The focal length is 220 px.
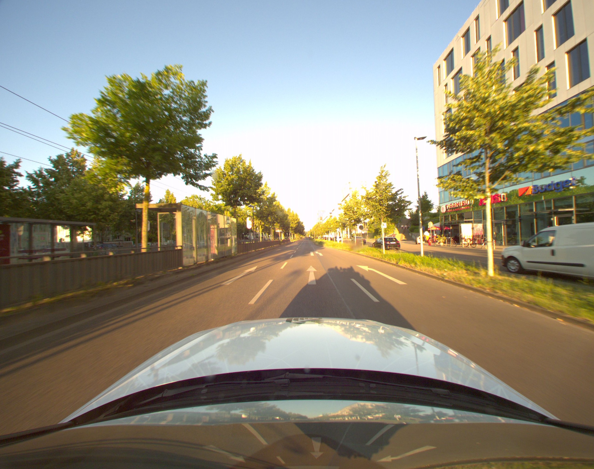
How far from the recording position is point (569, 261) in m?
6.73

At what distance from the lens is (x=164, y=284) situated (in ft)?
22.8

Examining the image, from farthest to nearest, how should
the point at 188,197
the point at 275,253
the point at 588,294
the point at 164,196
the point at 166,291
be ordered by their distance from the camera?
the point at 188,197 → the point at 164,196 → the point at 275,253 → the point at 166,291 → the point at 588,294

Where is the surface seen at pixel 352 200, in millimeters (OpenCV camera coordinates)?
(6439, -3989, 27784)

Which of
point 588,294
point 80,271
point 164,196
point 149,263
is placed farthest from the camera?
point 164,196

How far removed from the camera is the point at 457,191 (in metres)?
8.38

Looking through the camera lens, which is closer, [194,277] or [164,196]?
[194,277]

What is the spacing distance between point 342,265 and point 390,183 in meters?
7.79

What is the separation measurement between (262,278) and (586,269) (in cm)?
994

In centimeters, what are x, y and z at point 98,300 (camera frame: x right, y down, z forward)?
(-474, 155, 520)

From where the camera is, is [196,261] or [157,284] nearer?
[157,284]

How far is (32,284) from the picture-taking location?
4.15 meters

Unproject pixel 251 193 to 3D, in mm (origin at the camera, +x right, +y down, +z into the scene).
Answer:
(-3596, -2854, 16197)

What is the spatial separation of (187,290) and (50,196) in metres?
30.4

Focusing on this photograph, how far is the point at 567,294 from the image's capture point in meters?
4.83

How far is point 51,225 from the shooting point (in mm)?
15229

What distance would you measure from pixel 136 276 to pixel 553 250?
13032 millimetres

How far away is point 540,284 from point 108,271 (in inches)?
440

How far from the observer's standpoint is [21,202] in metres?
21.0

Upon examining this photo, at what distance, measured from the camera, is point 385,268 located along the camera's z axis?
11051 mm

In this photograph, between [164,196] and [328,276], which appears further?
[164,196]

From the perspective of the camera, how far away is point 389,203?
55.1 ft

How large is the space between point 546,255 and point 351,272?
21.3ft
